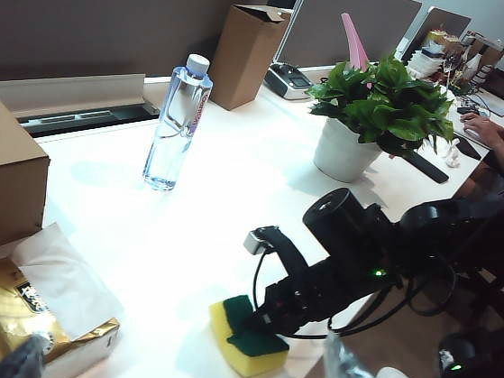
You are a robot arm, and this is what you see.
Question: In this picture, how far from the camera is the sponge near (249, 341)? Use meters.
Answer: Roughly 0.490 meters.

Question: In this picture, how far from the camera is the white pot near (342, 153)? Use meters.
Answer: Roughly 0.916 meters.

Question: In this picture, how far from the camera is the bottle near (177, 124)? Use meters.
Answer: Roughly 0.632 meters.

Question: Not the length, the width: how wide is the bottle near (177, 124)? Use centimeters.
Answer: I'd say 6.0 centimeters.

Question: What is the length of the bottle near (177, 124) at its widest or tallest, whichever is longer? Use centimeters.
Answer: I make the bottle near (177, 124) about 23.5 centimeters.

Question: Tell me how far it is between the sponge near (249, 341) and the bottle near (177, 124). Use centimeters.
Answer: Around 33.1 centimeters.

